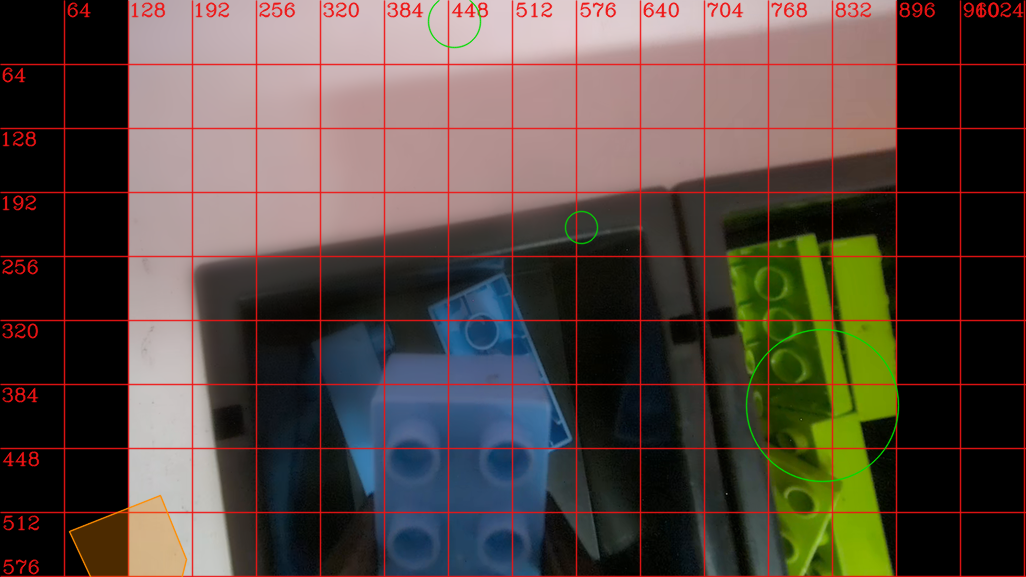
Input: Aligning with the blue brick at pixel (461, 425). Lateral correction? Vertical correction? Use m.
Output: right: 0.001, up: 0.033
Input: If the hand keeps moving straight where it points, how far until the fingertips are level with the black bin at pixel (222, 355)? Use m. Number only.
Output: 0.018
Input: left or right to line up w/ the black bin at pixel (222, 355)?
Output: left
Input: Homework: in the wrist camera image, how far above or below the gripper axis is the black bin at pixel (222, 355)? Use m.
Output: up: 0.030
